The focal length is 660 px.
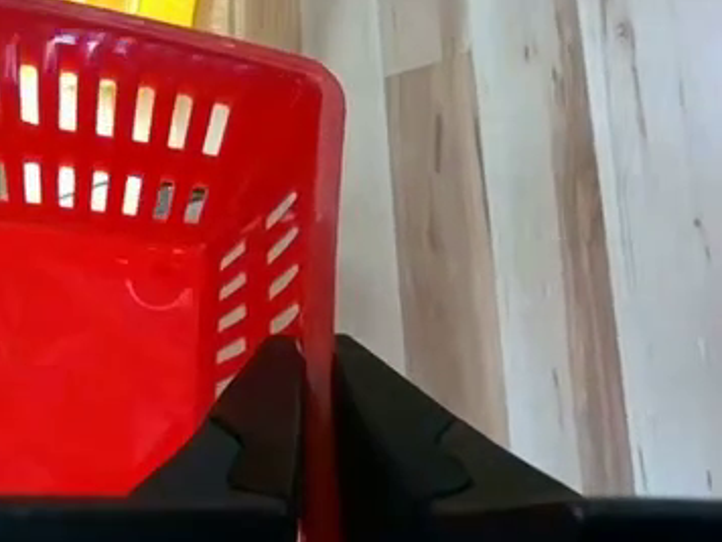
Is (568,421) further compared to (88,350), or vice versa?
(568,421)

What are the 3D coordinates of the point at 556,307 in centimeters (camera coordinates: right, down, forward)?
(7.6, 1.4, 27.5)

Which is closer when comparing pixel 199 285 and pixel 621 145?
pixel 199 285

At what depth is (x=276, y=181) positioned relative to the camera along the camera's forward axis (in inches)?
5.17

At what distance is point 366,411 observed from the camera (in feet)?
0.256

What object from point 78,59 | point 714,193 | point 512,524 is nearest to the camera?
point 512,524

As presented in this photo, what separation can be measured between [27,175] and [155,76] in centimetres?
4.7

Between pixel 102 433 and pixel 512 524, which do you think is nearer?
pixel 512 524

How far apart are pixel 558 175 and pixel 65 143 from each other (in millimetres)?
202

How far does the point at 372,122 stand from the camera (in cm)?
31.7

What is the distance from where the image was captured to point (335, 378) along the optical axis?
8.9cm

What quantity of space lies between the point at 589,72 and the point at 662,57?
0.99 inches

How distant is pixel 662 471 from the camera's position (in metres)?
0.255

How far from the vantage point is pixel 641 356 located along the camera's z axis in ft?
0.855

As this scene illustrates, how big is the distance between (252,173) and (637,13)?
0.656ft

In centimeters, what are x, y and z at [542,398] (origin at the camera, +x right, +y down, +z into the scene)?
(7.0, 5.1, 27.5)

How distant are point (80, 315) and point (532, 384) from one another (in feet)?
0.618

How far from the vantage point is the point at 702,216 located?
0.836 feet

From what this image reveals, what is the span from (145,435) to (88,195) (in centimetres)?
5.8

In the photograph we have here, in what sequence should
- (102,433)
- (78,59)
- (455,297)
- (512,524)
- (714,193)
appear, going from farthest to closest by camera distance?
1. (455,297)
2. (714,193)
3. (102,433)
4. (78,59)
5. (512,524)

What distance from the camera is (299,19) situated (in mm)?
340

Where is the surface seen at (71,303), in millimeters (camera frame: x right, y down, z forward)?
(-70, 8, 151)

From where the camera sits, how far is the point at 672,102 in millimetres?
261
